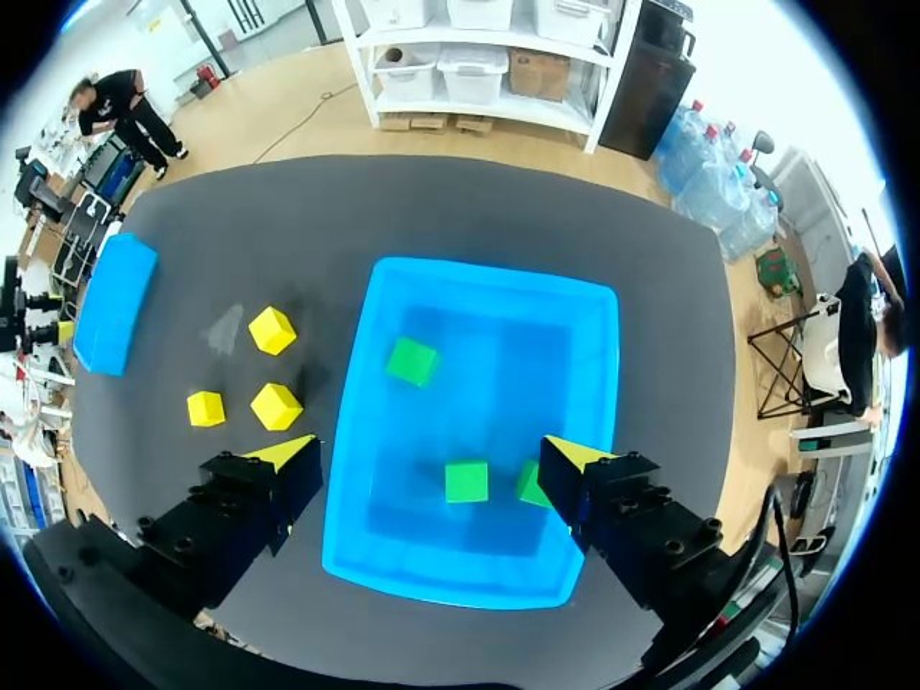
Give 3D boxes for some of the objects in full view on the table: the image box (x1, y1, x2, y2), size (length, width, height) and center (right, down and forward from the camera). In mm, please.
yellow cube: [250, 384, 303, 431]; [36, 34, 31]; [-158, 58, 233] mm
yellow cube: [187, 391, 226, 427]; [40, 35, 31]; [-260, 74, 232] mm
yellow cube: [249, 306, 296, 355]; [35, 34, 30]; [-172, -11, 249] mm

